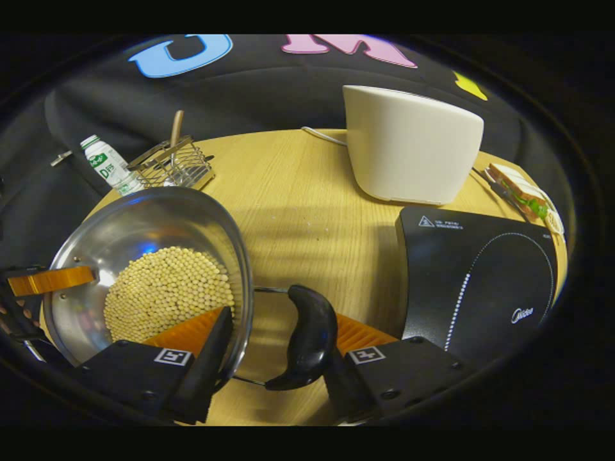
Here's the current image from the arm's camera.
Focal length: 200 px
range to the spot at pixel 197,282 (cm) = 15
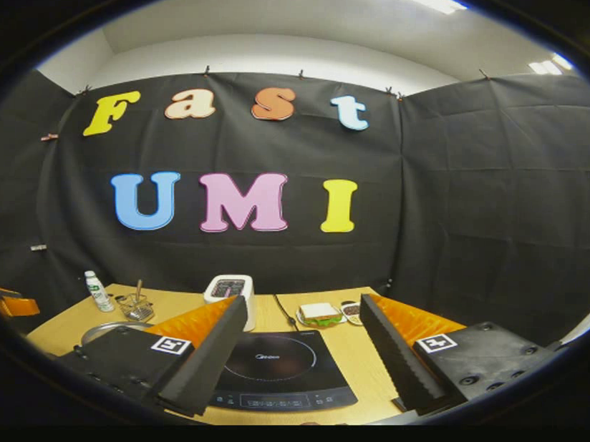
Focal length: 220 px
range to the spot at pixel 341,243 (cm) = 91
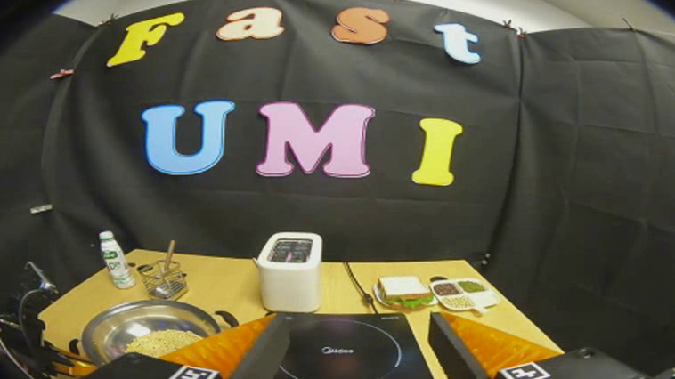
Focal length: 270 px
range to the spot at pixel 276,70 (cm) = 75
